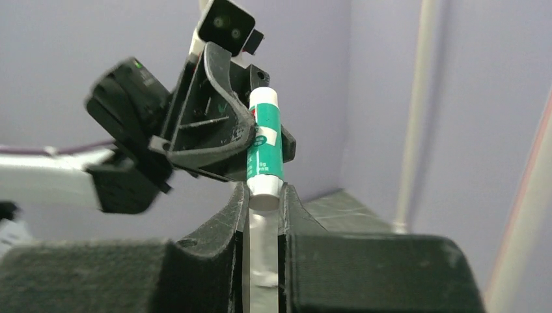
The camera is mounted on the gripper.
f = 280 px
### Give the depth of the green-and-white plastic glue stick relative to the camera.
15.0 cm

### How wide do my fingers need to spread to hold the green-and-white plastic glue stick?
1.8 cm

